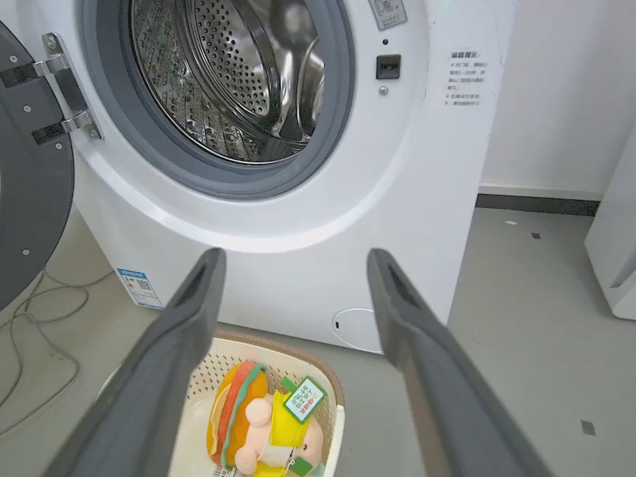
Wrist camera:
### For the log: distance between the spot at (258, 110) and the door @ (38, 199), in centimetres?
49.9

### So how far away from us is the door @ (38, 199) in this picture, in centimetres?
44.4

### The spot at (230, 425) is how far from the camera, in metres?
0.462

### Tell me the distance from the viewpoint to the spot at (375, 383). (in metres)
0.610

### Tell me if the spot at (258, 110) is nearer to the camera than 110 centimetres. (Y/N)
Y

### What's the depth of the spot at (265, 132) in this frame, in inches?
32.7

